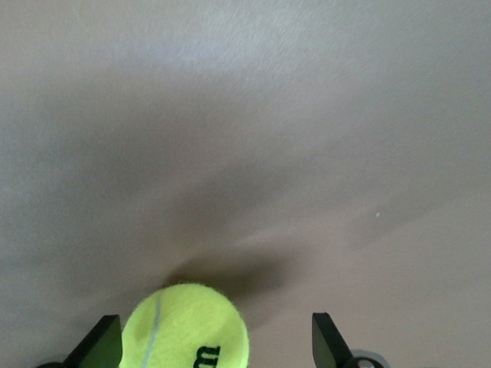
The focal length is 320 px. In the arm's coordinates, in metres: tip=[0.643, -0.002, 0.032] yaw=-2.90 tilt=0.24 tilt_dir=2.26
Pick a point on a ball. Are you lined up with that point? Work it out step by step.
Ball: pixel (185, 341)
Where the gripper would land: (217, 319)
Offset right in the image ≈ -0.015 m
Offset up in the image ≈ 0.002 m
Image right, in the arm's axes = (cos(yaw), sin(yaw)) = (cos(-2.90), sin(-2.90)) = (-0.971, -0.239)
Image up, in the arm's axes = (-sin(yaw), cos(yaw)) = (0.239, -0.971)
Move = offset right × image right + offset up × image up = -0.015 × (-0.971, -0.239) + 0.002 × (0.239, -0.971) = (0.015, 0.002) m
Goal = tip + move = (0.643, -0.002) + (0.015, 0.002) = (0.658, 0.000) m
Length of the move = √(0.015² + 0.002²) = 0.015 m
Lined up (within 0.02 m)? 0.015 < 0.02, so yes
